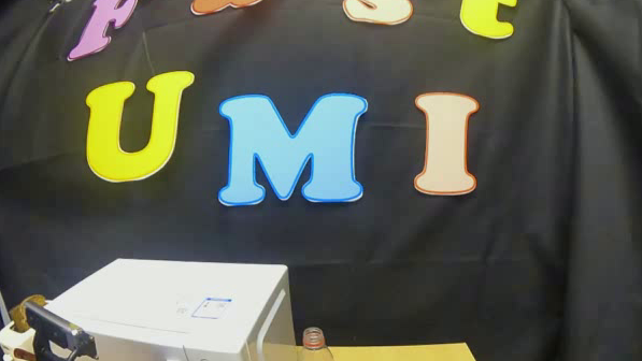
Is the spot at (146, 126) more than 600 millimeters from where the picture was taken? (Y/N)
Y.

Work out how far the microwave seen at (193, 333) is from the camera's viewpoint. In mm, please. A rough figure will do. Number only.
412

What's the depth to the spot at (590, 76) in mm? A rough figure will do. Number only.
711

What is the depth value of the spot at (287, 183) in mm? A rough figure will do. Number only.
863

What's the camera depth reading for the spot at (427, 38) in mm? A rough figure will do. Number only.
851

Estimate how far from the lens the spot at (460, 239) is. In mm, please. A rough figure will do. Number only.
839

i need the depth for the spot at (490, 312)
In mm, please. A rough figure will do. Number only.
821

